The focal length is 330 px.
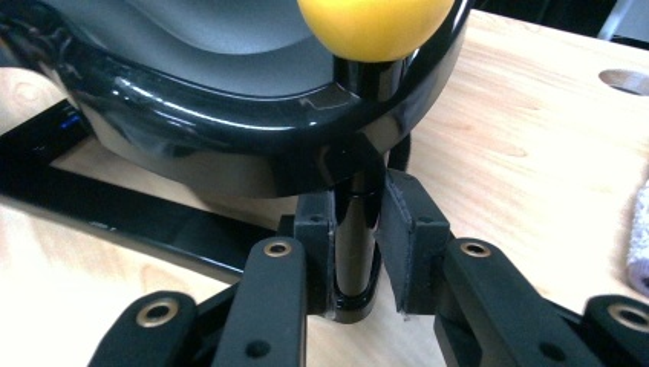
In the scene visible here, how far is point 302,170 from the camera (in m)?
0.07

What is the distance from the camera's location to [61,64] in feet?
0.27

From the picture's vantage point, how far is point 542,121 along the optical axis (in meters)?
0.25

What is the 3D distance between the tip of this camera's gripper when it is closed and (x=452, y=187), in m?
0.12

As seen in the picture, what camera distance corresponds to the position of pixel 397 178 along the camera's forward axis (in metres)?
0.10

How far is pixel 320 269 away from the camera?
77 mm

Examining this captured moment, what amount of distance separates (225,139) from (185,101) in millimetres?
12

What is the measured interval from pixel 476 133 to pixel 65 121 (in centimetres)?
29.5

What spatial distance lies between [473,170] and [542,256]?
0.07 meters

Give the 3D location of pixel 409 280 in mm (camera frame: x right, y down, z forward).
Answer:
(20, 23, 78)

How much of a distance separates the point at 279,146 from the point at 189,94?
0.074 feet

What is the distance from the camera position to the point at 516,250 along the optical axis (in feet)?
0.57

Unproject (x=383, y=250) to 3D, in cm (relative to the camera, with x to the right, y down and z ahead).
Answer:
(1.7, 1.9, 9.7)

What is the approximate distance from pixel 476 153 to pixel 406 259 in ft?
0.58

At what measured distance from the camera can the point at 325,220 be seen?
0.249ft

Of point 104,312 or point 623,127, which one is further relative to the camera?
point 623,127

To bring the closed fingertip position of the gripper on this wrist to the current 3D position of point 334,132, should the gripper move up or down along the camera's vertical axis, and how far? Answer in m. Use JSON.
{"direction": "up", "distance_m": 0.017}

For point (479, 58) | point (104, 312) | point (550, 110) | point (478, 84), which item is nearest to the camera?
point (104, 312)

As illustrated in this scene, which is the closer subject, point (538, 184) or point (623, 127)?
point (538, 184)

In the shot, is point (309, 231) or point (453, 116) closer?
point (309, 231)

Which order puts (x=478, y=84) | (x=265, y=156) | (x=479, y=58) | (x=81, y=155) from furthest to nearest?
(x=479, y=58)
(x=478, y=84)
(x=81, y=155)
(x=265, y=156)

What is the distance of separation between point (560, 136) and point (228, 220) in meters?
0.24

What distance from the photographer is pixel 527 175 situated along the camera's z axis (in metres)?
0.21

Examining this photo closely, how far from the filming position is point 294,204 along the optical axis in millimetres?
196

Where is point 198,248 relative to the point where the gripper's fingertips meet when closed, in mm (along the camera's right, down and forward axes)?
(-70, 26, 50)

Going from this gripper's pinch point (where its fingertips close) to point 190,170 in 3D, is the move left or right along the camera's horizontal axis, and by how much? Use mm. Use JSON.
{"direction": "left", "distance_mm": 40}

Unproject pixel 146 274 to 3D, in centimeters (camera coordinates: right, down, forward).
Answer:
(-8.9, 4.6, 16.5)
